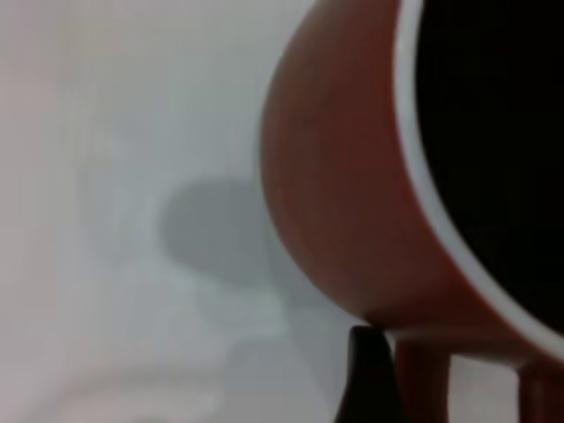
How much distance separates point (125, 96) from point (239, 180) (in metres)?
0.041

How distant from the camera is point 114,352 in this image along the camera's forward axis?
0.158 m

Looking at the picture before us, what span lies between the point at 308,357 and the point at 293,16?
0.351ft

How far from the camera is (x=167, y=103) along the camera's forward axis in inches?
6.28

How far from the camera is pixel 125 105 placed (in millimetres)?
157

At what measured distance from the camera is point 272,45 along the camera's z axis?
165 millimetres

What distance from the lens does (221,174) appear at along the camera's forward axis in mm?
163

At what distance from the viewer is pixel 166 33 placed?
6.26 inches

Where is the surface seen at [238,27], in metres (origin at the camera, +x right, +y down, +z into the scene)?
(-0.012, -0.057, 0.163)

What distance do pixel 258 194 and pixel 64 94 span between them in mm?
62

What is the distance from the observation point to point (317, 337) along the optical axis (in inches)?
6.73

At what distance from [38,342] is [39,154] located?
5.3cm

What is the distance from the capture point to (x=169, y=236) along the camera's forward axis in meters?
0.161

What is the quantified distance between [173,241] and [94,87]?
0.050 meters

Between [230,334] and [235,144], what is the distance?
0.059 m

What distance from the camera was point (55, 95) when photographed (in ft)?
0.502

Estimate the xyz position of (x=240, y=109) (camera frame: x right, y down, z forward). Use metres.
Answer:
(-0.011, -0.033, 0.164)

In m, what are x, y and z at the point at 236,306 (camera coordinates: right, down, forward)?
(-0.013, 0.028, 0.165)
